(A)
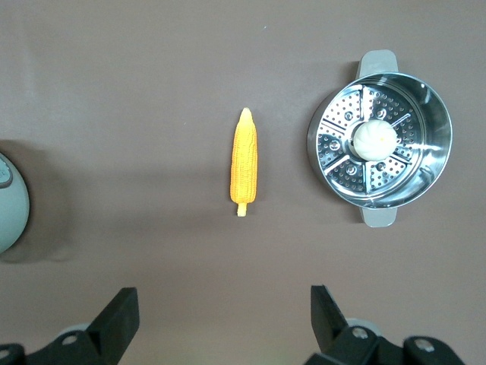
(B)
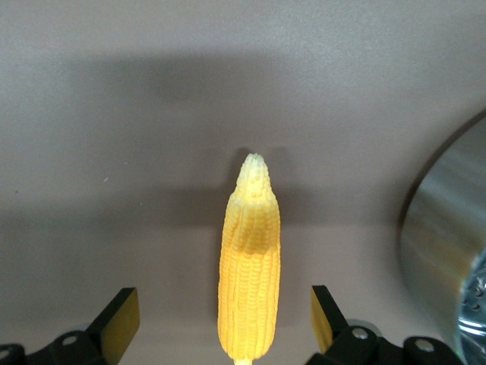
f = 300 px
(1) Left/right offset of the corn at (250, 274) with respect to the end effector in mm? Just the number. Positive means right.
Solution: +15
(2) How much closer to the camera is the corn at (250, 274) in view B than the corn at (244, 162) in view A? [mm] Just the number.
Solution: 335
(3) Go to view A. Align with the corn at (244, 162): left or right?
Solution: right
